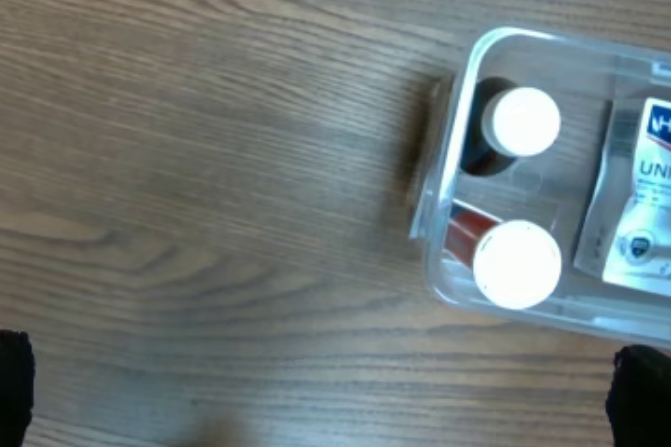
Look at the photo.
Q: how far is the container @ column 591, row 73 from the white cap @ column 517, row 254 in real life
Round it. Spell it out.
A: Twelve centimetres.
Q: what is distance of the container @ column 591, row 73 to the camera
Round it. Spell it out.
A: Thirty centimetres.
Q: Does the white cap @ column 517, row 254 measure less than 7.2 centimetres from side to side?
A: Yes.
